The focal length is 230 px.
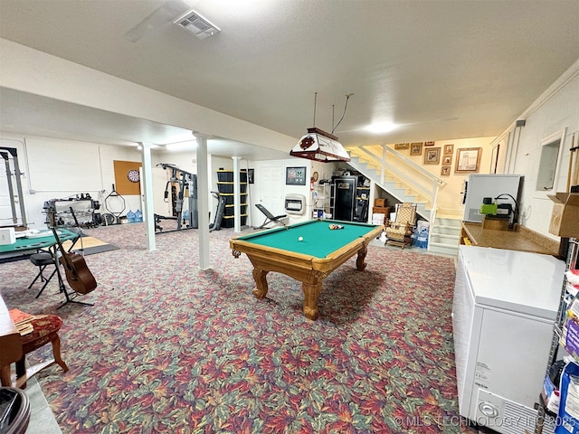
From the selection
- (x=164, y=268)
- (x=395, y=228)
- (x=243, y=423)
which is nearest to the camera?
(x=243, y=423)

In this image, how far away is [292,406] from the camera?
163 centimetres

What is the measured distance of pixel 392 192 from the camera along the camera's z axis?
21.7 ft

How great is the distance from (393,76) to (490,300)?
2.39m

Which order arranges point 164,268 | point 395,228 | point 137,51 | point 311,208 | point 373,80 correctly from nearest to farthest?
point 137,51 → point 373,80 → point 164,268 → point 395,228 → point 311,208

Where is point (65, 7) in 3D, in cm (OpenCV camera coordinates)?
(-159, -149, 164)

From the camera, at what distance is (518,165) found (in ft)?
12.4

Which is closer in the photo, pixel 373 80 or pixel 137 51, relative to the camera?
pixel 137 51

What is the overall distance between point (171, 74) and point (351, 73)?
79.6 inches

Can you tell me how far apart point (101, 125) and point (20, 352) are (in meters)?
4.08

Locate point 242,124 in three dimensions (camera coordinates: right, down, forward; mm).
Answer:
(-915, -1822, 4535)

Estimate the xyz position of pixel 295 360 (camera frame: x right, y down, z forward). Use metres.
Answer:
(0.05, 1.28, 2.05)

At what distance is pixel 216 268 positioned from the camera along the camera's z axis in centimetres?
422

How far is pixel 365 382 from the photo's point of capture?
184 cm

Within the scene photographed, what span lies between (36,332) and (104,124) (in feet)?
11.2

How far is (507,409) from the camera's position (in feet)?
4.35

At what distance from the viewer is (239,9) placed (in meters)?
1.62

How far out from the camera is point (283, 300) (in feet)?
10.2

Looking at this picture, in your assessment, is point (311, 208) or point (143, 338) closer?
point (143, 338)

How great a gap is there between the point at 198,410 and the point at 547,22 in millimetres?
3732

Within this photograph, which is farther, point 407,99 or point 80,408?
point 407,99

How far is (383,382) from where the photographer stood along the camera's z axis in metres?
1.84

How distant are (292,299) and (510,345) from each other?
7.33ft
